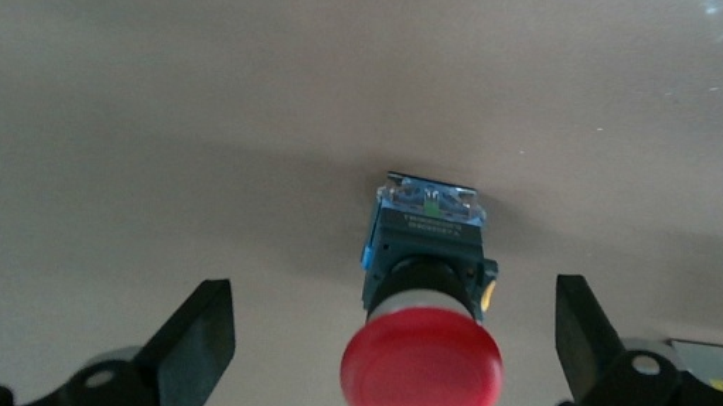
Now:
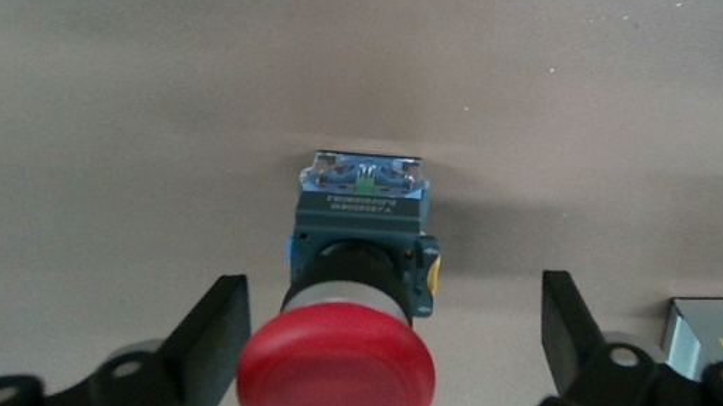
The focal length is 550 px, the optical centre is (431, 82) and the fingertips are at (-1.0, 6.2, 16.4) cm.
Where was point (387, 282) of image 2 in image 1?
[461, 295]
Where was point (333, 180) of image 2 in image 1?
[404, 200]
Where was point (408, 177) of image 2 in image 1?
[465, 205]
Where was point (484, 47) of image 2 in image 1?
[544, 101]
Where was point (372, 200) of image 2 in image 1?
[442, 222]
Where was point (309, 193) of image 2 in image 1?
[387, 209]
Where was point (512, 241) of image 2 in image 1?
[542, 271]
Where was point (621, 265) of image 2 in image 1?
[631, 304]
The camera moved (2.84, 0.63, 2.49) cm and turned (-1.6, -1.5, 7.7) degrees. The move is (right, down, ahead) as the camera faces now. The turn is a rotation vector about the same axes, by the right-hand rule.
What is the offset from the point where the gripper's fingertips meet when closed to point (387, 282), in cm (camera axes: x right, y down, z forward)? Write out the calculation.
Match in image 1: (461, 295)
Lens distortion: small
With the camera's turn undone = (461, 295) rotated by (1.6, 1.5, -7.7) degrees = (502, 271)
Parallax in x = 502 - 387 = 115 px
Pixels from centre = 502 - 431 = 71 px
Depth = (focal length * move right - pixels from centre * move ahead) / parallax = (550 * 2.84 - 71 * 2.49) / 115 = (1562 - 176.79) / 115 = 1385.21 / 115 = 12.0 cm
Right of the camera = (x - centre x) * depth / focal length = (387 - 431) * 12.0 / 550 = -1.0 cm
Down from the camera = (y - centre y) * depth / focal length = (282 - 82) * 12.0 / 550 = 4.4 cm
Offset = (right, down, depth) - fingertips = (-1.0, 4.4, 12.0) - (-1.0, 6.2, 16.4) = (0.0, -1.8, -4.4) cm
Is that point where the fingertips would close? no
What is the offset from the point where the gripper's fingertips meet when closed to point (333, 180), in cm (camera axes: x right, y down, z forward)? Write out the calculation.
Match in image 1: (404, 200)
Lens distortion: small
With the camera's turn undone = (404, 200) rotated by (1.6, 1.5, -7.7) degrees = (433, 186)
Parallax in x = 433 - 333 = 100 px
Pixels from centre = 433 - 431 = 2 px
Depth = (focal length * move right - pixels from centre * move ahead) / parallax = (550 * 2.84 - 2 * 2.49) / 100 = (1562 - 4.98) / 100 = 1557.02 / 100 = 15.6 cm
Right of the camera = (x - centre x) * depth / focal length = (333 - 431) * 15.6 / 550 = -2.8 cm
Down from the camera = (y - centre y) * depth / focal length = (180 - 82) * 15.6 / 550 = 2.8 cm
Offset = (right, down, depth) - fingertips = (-2.8, 2.8, 15.6) - (-1.0, 6.2, 16.4) = (-1.8, -3.4, -0.8) cm
Is that point where the fingertips would close? no
